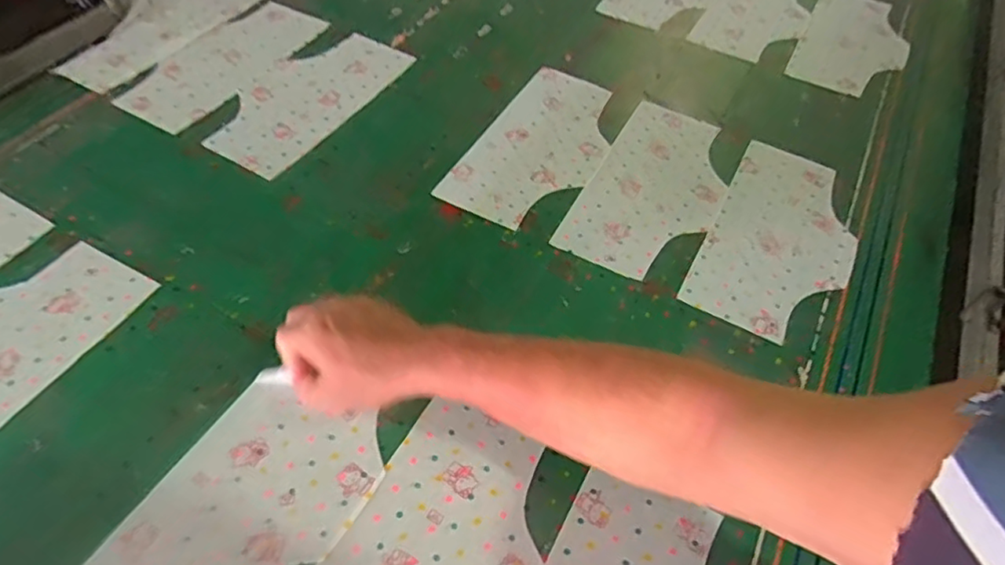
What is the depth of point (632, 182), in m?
0.809
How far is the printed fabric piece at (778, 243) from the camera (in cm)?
76.3
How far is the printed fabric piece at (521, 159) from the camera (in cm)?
85.3
